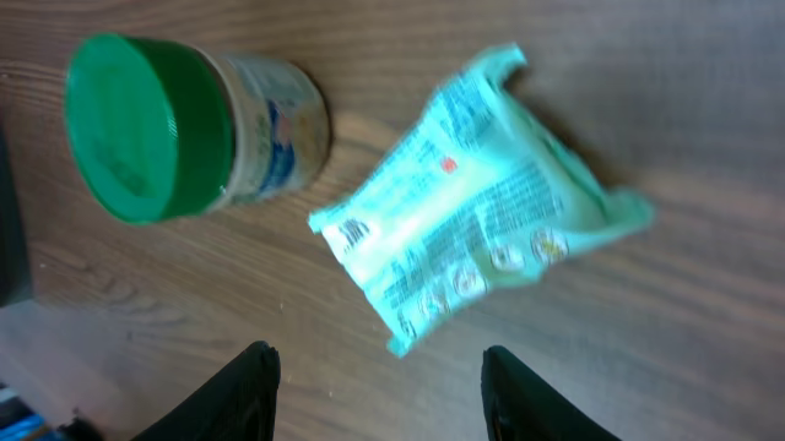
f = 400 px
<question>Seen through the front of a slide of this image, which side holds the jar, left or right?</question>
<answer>left</answer>
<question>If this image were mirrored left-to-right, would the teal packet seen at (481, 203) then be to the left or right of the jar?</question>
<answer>left</answer>
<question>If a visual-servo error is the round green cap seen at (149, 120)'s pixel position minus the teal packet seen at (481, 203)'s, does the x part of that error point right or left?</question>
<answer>left</answer>
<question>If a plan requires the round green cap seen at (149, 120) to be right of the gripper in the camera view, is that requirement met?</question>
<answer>no</answer>
